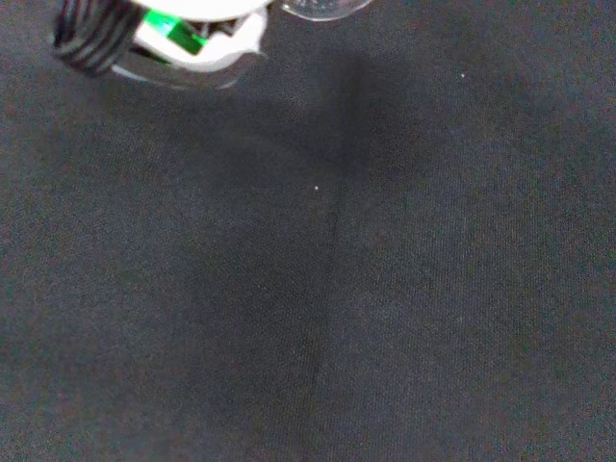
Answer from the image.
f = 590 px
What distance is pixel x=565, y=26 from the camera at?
20 centimetres
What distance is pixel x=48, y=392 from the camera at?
13 centimetres
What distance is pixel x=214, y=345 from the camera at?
14 centimetres
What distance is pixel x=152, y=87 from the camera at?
17 centimetres
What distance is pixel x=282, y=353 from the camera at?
14 centimetres
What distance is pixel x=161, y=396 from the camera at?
14 centimetres
